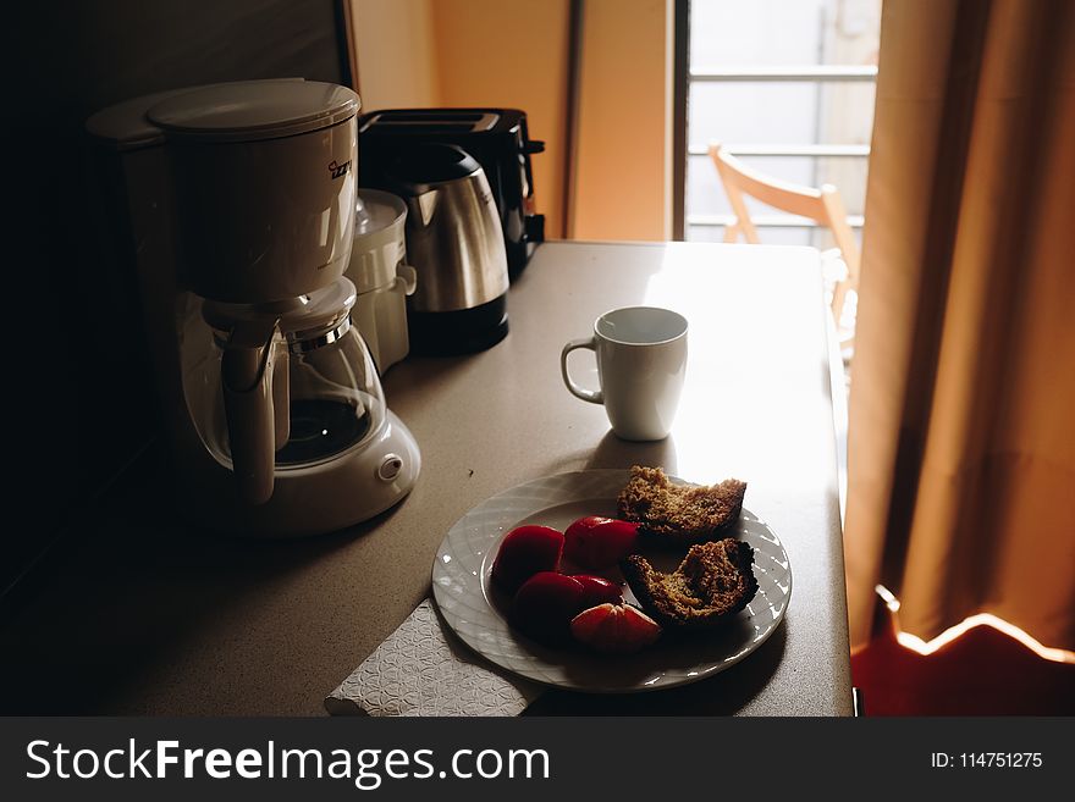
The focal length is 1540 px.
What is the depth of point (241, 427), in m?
1.035
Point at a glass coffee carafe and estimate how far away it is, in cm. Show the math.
Position in the image: (285, 386)
Endpoints: (231, 469), (351, 283)
Size in pixels = sqrt((351 - 231)^2 + (469 - 283)^2) = 221 px
Physical size ≈ 15.8 cm
Distance = focal length * physical size / size in pixels = 1540 * 15.8 / 221 = 110.1 cm
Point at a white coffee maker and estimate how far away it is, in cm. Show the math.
Position in the image: (255, 303)
Endpoints: (208, 87), (307, 534)
Size in pixels = sqrt((307 - 208)^2 + (534 - 87)^2) = 458 px
Physical size ≈ 31.5 cm
Distance = focal length * physical size / size in pixels = 1540 * 31.5 / 458 = 105.9 cm
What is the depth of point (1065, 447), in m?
1.619
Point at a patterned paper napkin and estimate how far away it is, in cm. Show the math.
Position in the image: (428, 678)
Endpoints: (347, 678), (540, 687)
Size in pixels = sqrt((540 - 347)^2 + (687 - 678)^2) = 193 px
Physical size ≈ 12.7 cm
Distance = focal length * physical size / size in pixels = 1540 * 12.7 / 193 = 101.3 cm
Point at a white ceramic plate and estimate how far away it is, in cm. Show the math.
Position in the image: (579, 665)
Endpoints: (435, 563), (775, 626)
Size in pixels = sqrt((775 - 435)^2 + (626 - 563)^2) = 346 px
Physical size ≈ 24.0 cm
Distance = focal length * physical size / size in pixels = 1540 * 24.0 / 346 = 106.8 cm
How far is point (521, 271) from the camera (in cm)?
169.4
